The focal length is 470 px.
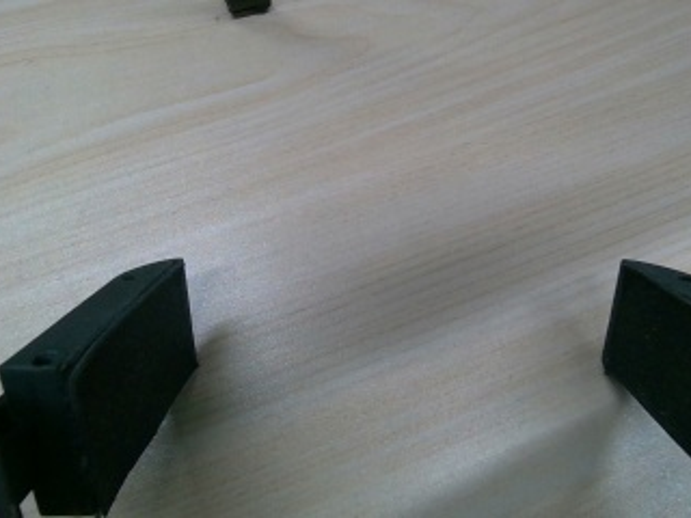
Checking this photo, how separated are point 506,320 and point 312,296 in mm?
55

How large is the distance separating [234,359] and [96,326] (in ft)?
0.191

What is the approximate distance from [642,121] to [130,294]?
0.173 meters

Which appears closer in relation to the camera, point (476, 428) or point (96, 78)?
point (476, 428)

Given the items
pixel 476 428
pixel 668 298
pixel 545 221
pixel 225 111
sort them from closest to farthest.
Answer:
pixel 668 298 → pixel 476 428 → pixel 545 221 → pixel 225 111

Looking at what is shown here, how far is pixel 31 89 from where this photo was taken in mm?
173

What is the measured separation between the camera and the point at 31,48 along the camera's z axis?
0.183 meters

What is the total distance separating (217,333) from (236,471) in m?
0.036

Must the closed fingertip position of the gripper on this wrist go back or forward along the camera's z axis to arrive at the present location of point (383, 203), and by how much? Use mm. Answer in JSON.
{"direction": "forward", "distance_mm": 35}

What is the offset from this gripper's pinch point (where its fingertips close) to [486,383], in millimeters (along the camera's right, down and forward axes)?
(24, 25, 7)

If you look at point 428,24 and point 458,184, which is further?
point 428,24

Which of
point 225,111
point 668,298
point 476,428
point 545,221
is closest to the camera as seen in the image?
point 668,298

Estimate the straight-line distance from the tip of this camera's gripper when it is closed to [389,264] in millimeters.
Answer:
26

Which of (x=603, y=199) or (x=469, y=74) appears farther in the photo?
(x=469, y=74)

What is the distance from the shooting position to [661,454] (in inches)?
4.36

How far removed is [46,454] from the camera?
64 mm

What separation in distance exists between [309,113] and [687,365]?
134 millimetres

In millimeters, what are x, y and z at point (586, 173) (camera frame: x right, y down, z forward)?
(80, -28, 152)

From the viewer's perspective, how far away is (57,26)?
0.189m

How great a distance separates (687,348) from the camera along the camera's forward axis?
0.250 ft

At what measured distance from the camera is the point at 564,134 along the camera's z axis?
160 millimetres

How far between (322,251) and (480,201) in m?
0.053

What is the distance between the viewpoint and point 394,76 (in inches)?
6.84

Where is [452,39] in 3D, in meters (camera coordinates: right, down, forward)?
(0.042, -0.086, 0.182)

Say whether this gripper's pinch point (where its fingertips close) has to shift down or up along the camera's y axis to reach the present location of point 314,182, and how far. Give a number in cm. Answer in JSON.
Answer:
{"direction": "up", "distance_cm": 3.2}

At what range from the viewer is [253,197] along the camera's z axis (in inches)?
5.91

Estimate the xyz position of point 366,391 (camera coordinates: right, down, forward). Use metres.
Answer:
(0.005, 0.034, 0.120)
